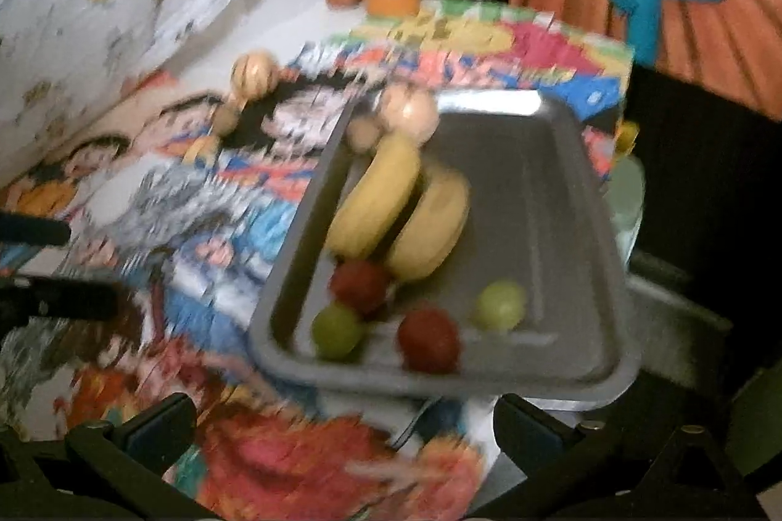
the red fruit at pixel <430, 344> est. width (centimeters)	3
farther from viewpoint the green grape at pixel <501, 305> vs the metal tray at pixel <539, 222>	metal tray
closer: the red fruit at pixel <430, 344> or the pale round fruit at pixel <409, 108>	red fruit
